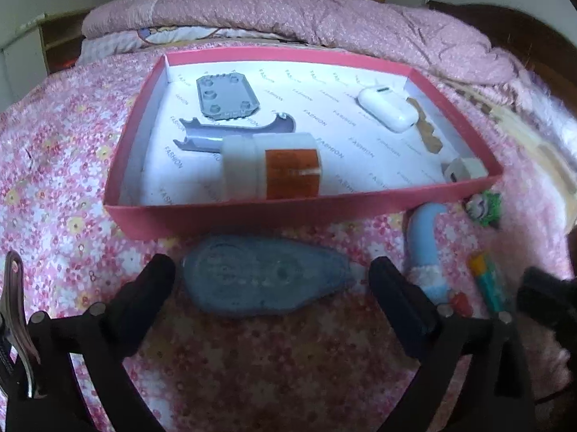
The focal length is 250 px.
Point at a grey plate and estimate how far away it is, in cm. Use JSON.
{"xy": [226, 97], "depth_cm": 18.7}
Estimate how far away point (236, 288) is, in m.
0.10
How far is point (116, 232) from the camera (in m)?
0.12
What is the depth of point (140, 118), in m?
0.14
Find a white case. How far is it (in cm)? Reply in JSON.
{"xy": [386, 107], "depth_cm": 18.5}
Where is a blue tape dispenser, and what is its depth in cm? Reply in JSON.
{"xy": [264, 281], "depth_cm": 9.9}
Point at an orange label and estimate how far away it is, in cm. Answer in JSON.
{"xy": [273, 166], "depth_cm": 10.1}
